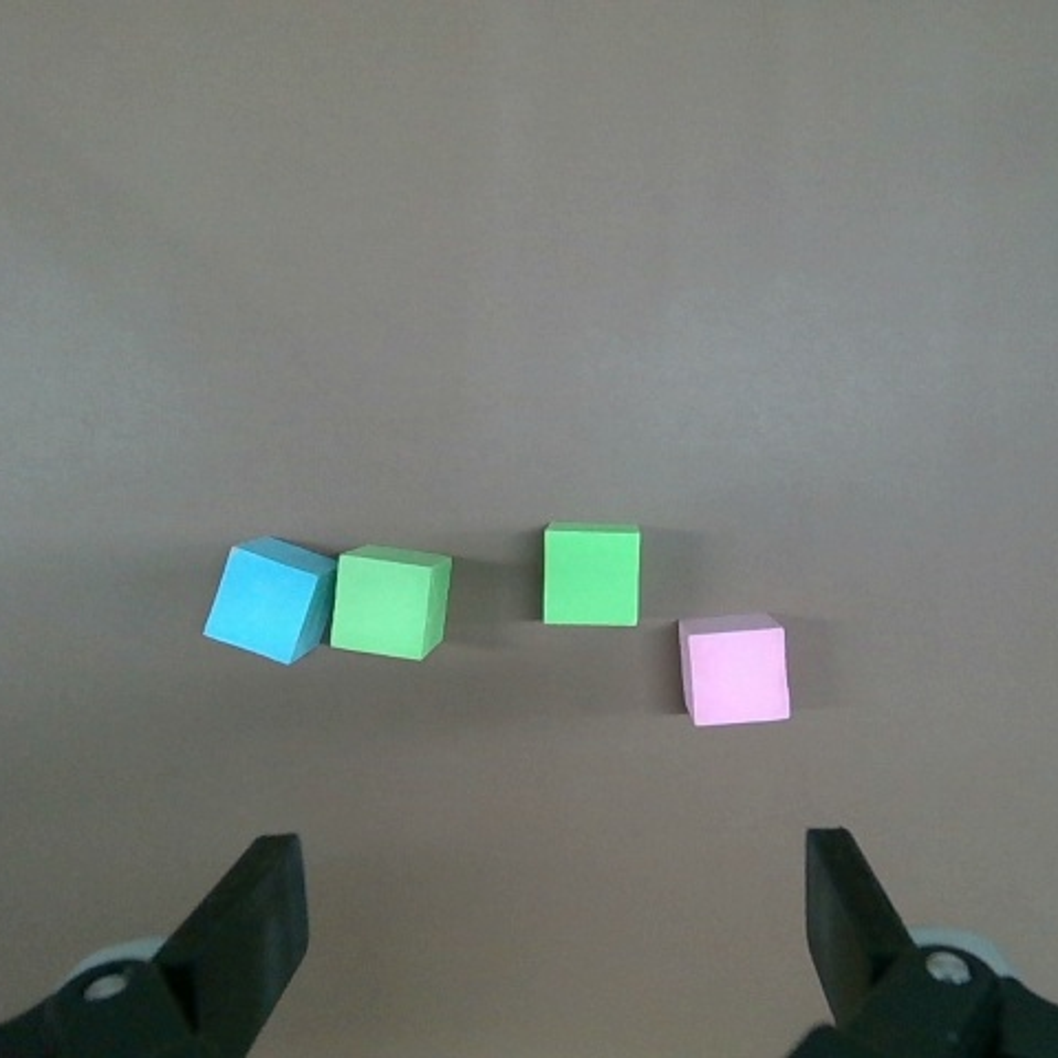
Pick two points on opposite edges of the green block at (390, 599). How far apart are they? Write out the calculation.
Actual size ≈ 6.7 cm
Endpoints: (384, 655), (396, 550)
Size in pixels = sqrt((396 - 384)^2 + (655 - 550)^2) = 106 px
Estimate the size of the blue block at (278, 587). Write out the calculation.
Actual size ≈ 7.5 cm
Endpoints: (257, 654), (293, 545)
Size in pixels = sqrt((293 - 257)^2 + (654 - 545)^2) = 115 px
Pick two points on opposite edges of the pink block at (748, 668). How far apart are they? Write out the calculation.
Actual size ≈ 6.5 cm
Endpoints: (684, 674), (785, 665)
Size in pixels = sqrt((785 - 684)^2 + (674 - 665)^2) = 101 px
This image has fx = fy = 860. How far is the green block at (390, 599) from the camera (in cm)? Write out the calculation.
Depth = focal length * actual size / size in pixels = 860 * 6.7 / 106 = 54.4 cm
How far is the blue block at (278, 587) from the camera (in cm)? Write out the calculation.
Depth = focal length * actual size / size in pixels = 860 * 7.5 / 115 = 56.1 cm
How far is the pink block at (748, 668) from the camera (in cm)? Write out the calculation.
Depth = focal length * actual size / size in pixels = 860 * 6.5 / 101 = 55.3 cm
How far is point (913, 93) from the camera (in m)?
0.569
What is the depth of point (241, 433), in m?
0.589
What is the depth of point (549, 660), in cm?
60.4
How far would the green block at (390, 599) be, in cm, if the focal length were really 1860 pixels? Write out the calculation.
Depth = focal length * actual size / size in pixels = 1860 * 6.7 / 106 = 117.6 cm
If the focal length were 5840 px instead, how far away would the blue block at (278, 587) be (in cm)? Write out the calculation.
Depth = focal length * actual size / size in pixels = 5840 * 7.5 / 115 = 380.9 cm
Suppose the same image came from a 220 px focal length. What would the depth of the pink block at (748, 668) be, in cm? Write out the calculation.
Depth = focal length * actual size / size in pixels = 220 * 6.5 / 101 = 14.2 cm
